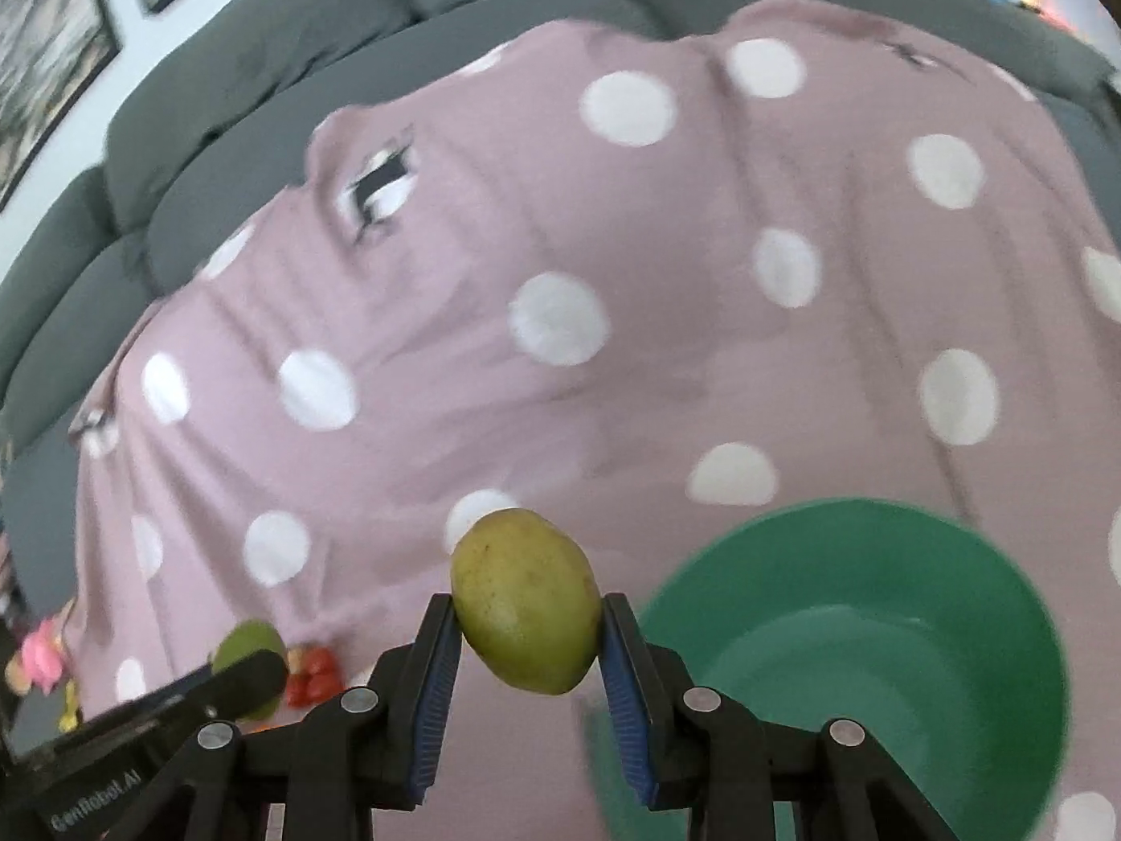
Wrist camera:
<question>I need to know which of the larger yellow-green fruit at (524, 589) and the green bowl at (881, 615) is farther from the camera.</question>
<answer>green bowl</answer>
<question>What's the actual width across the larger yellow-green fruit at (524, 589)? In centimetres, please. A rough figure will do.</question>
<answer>4</answer>
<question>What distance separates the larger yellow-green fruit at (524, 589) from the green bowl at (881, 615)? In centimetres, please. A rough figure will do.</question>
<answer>23</answer>
